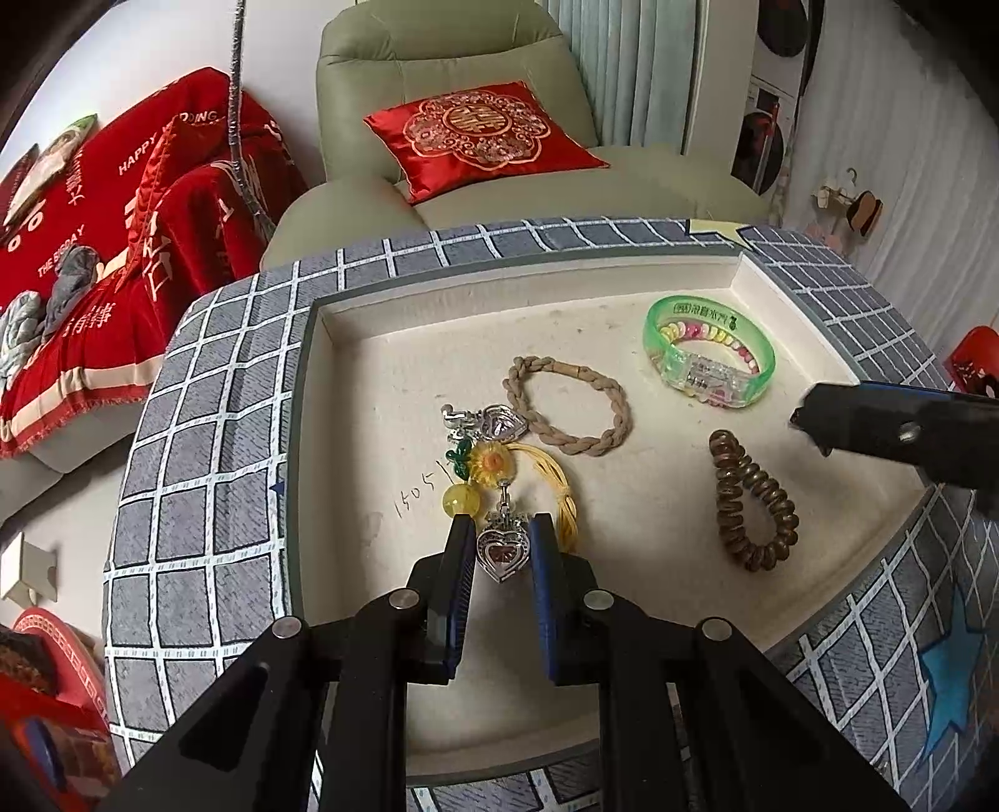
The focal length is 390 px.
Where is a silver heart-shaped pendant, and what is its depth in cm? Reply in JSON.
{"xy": [501, 551], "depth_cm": 13.0}
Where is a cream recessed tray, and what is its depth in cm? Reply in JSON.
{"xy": [397, 353], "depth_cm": 19.7}
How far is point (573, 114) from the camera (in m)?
0.838
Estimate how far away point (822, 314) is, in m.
0.244
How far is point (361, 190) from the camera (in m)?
0.553
